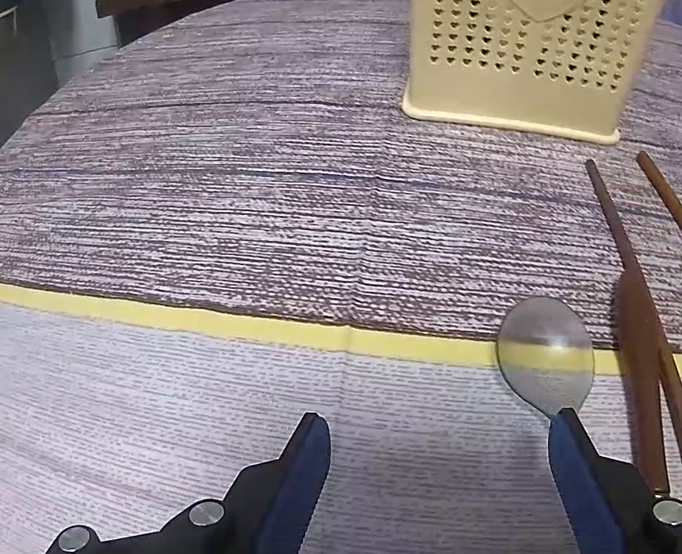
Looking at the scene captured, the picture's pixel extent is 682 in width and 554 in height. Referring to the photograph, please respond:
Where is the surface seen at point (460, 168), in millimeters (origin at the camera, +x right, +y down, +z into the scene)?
(58, -54, 229)

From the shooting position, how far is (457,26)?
8.71 inches

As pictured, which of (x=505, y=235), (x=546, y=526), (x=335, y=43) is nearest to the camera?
(x=546, y=526)

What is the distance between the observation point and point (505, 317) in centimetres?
16.4

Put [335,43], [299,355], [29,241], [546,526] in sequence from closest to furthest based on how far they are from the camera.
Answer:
[546,526] → [299,355] → [29,241] → [335,43]

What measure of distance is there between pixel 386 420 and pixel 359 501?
0.091 ft

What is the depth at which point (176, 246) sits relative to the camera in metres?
0.204

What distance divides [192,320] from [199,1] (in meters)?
0.737

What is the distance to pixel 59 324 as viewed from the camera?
179 millimetres

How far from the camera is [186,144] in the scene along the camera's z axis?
10.18 inches

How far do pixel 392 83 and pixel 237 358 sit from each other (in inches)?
8.45

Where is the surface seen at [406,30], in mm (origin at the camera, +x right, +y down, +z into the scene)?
(48, -210, 371)

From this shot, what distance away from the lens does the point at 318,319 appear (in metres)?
0.172

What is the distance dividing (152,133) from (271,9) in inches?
9.72

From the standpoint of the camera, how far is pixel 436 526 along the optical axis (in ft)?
0.392

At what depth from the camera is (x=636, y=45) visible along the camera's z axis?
19.7 centimetres

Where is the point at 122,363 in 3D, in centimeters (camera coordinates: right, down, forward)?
(-8.2, 3.0, 16.5)

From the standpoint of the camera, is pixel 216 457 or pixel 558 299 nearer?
pixel 216 457

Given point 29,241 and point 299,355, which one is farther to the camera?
point 29,241

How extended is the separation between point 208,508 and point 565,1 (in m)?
0.248

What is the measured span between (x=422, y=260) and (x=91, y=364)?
137 mm

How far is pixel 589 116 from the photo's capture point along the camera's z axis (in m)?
0.238

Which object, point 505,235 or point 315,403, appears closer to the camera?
point 315,403
